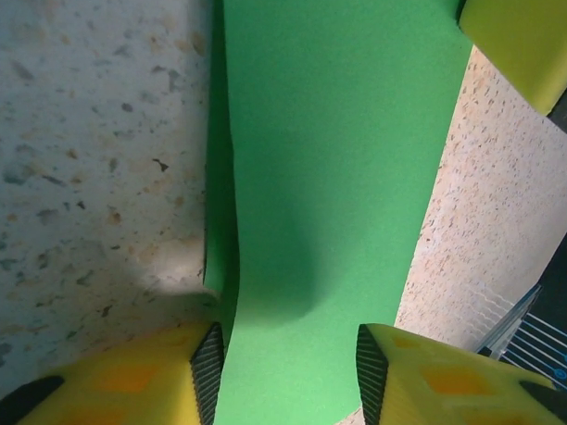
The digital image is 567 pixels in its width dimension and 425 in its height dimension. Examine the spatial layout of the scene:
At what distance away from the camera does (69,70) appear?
5.1 centimetres

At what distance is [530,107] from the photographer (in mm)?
182

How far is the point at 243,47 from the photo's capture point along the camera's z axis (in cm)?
6.6

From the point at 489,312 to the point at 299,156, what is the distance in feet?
1.273

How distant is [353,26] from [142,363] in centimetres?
8.4

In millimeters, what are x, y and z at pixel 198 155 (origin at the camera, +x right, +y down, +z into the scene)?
(-17, -11, 70)

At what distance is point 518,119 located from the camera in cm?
17.9

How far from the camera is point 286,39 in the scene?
7.1 cm

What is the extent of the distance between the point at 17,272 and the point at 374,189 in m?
0.095

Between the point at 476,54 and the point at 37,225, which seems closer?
the point at 37,225

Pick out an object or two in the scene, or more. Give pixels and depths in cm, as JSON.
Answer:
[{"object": "sheet", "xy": [331, 153], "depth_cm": 9.5}]

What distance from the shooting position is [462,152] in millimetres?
151

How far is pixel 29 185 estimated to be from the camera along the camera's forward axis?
2.12 inches

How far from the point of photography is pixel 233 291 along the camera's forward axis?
9.5cm

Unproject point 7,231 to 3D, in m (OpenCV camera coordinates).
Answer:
(-0.042, 0.003, 0.055)

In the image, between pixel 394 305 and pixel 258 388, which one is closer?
pixel 258 388

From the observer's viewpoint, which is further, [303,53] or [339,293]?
[339,293]

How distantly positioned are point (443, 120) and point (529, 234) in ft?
0.920
